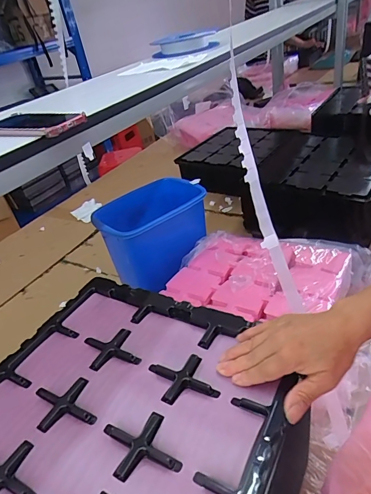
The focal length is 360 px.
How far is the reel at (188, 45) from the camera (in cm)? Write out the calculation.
Edges: (150, 43), (217, 31)
Actual span: about 20.1 cm
Span in the image = sqrt((217 - 150)^2 + (43 - 31)^2) = 68 px
Depth = focal length * actual span / span in the image = 360 * 20.1 / 68 = 106.4 cm
